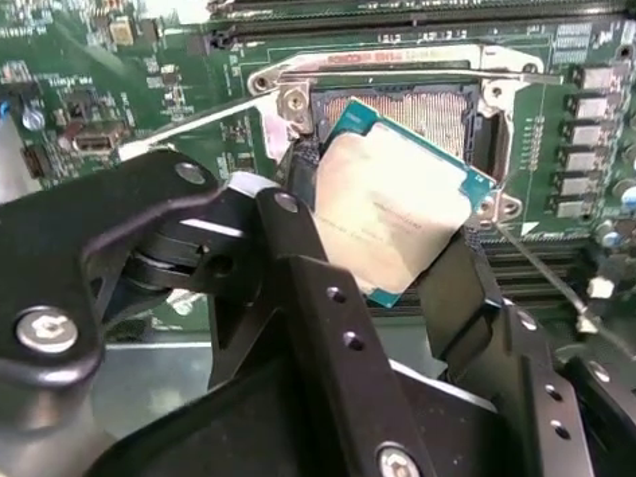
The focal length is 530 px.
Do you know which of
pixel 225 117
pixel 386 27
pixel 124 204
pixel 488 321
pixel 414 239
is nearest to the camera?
pixel 124 204

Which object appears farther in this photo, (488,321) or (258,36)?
(258,36)

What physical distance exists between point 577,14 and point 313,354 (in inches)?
6.16

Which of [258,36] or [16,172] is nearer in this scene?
[258,36]

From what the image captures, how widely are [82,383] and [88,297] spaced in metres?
0.01

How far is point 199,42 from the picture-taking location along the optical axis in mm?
167

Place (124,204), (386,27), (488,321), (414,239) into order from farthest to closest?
1. (386,27)
2. (414,239)
3. (488,321)
4. (124,204)

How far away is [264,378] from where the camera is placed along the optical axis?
0.252 ft

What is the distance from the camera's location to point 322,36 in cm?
17.9

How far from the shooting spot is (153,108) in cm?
19.9

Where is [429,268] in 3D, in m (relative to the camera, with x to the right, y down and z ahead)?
(0.034, 0.009, 0.163)

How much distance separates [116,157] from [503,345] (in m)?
0.16

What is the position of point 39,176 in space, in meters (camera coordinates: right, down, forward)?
(-0.109, -0.024, 0.213)

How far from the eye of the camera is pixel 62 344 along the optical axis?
2.51 inches

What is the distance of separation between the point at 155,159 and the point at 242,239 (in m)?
0.02

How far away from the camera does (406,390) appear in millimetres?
87

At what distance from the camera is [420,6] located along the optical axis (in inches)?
6.77

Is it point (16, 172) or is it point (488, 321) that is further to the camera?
point (16, 172)

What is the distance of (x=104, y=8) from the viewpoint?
181 mm

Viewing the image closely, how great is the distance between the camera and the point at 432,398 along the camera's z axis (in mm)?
89

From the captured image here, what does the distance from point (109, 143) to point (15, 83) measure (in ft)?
0.13

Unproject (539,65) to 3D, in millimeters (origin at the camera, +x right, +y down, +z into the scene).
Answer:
(77, -60, 182)

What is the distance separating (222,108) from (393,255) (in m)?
0.09
